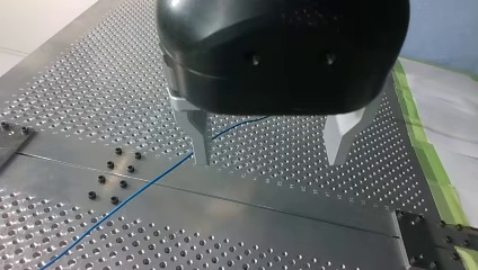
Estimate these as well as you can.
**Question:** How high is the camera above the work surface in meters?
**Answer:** 0.394 metres.

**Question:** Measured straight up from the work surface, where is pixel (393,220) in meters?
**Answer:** 0.000 metres.

